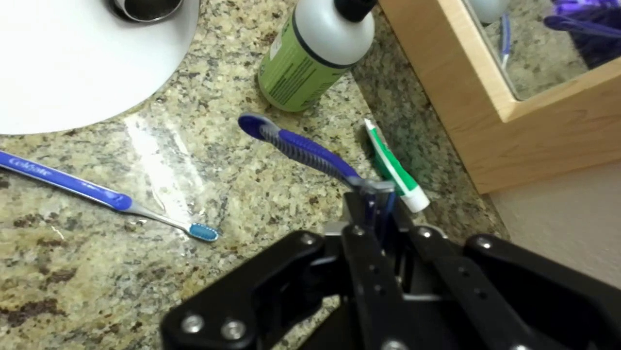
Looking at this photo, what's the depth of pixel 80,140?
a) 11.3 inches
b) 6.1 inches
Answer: a) 11.3 inches
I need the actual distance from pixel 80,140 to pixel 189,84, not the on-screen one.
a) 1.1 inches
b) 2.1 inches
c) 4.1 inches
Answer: c) 4.1 inches
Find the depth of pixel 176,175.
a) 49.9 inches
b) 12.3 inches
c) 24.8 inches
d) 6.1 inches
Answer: b) 12.3 inches
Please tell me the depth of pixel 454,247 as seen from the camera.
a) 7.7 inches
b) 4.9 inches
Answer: b) 4.9 inches
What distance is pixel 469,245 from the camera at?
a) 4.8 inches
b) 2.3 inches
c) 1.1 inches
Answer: a) 4.8 inches
